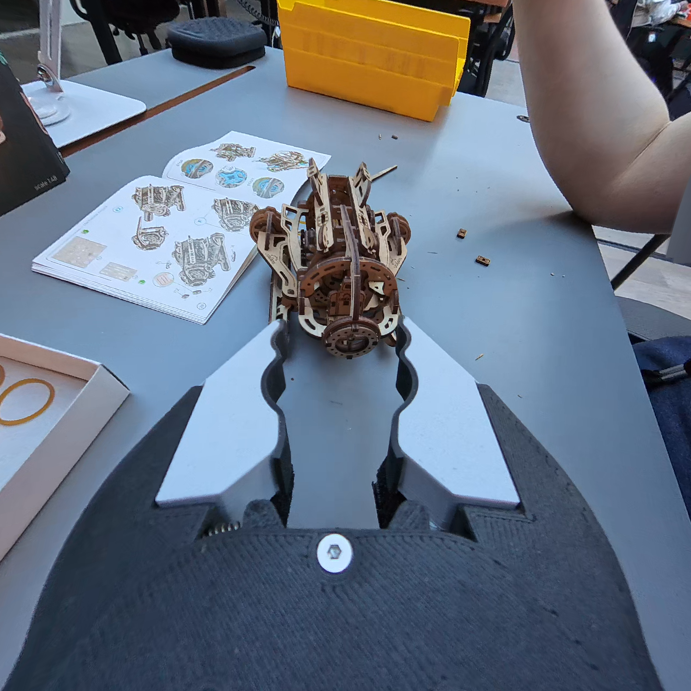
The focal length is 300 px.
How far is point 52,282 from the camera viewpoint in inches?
8.58

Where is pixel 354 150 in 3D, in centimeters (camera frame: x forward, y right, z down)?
(40.7, 1.1, -26.6)

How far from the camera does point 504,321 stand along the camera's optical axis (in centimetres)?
25.1

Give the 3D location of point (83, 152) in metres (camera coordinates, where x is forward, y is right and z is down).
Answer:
(0.324, -0.289, -0.211)

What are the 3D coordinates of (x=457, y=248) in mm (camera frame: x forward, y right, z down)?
(304, 114, -99)

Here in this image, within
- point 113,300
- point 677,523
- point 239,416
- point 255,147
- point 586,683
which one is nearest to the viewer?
point 586,683

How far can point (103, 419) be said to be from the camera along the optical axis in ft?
0.528

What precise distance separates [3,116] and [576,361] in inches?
19.35

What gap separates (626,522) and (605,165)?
33.0 cm

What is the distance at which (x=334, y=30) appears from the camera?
444 millimetres

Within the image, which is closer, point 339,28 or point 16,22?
point 339,28

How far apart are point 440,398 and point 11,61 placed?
4.342 m

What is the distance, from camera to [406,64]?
450 mm

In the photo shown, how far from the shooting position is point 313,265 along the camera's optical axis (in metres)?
0.161

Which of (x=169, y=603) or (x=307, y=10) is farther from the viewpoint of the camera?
(x=307, y=10)

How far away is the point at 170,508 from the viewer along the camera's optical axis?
0.199 ft

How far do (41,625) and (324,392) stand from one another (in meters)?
0.153

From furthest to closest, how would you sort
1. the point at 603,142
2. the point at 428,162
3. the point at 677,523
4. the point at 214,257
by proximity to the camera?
1. the point at 428,162
2. the point at 603,142
3. the point at 214,257
4. the point at 677,523

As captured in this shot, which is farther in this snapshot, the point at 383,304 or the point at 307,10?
the point at 307,10

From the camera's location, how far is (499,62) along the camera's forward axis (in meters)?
4.102

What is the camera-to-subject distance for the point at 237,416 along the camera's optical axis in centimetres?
8.1

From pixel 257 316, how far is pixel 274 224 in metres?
0.068

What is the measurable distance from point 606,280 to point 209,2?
3.707m
